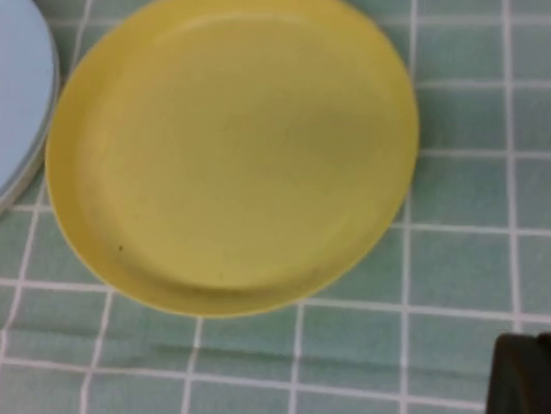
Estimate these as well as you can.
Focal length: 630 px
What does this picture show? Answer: A yellow plate lies on a green cloth with a pale grid pattern, with part of a light blue round object at the left edge and something dark at the lower right.
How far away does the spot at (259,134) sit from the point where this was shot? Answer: 13.1 inches
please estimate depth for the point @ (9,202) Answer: 13.1 inches
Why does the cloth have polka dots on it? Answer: The cloth doesn't have polka dots; it has a grid of pale lines.
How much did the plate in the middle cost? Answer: The photo can't show that.
